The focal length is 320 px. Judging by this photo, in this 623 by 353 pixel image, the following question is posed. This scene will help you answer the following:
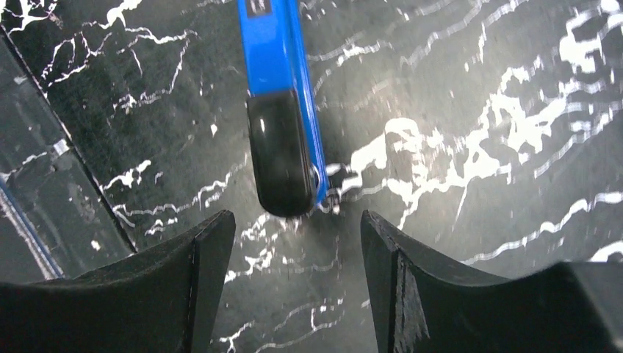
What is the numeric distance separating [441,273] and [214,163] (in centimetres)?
17.7

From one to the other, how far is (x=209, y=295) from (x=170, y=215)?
131 mm

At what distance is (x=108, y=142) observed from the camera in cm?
22.2

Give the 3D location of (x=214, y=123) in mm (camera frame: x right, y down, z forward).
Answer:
(-66, -37, 213)

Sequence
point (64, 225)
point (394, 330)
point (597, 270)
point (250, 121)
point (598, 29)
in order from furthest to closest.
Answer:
point (64, 225) → point (598, 29) → point (250, 121) → point (394, 330) → point (597, 270)

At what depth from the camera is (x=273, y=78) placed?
0.518 feet

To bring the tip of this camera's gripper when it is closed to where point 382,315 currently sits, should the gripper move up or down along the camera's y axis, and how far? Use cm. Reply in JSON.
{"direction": "down", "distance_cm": 2.9}

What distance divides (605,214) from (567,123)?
0.064 m

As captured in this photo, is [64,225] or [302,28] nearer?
[302,28]

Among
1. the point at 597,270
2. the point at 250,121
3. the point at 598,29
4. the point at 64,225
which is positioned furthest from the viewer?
the point at 64,225

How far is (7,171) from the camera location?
235mm

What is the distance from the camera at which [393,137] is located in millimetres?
204

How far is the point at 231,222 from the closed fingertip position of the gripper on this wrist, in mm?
31

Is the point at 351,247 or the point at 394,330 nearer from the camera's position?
the point at 394,330

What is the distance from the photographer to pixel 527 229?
20.5cm

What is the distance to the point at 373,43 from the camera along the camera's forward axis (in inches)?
7.74

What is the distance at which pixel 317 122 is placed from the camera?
7.96 inches

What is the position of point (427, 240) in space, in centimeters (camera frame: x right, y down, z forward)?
(7.7, 4.1, 21.3)

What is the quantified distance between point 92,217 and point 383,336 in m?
0.228

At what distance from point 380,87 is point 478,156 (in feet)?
0.250

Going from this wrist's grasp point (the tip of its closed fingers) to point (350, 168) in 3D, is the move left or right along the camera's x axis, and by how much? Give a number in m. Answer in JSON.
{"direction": "right", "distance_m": 0.033}

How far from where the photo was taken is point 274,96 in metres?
0.154

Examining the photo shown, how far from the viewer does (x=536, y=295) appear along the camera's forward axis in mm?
40

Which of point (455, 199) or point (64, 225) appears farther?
point (64, 225)

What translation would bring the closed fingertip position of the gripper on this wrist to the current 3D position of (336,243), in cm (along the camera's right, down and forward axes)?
(2.5, 2.6, 6.9)

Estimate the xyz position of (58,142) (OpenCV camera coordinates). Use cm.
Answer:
(-18.3, -2.7, 22.7)

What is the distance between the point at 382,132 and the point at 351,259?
0.088 metres
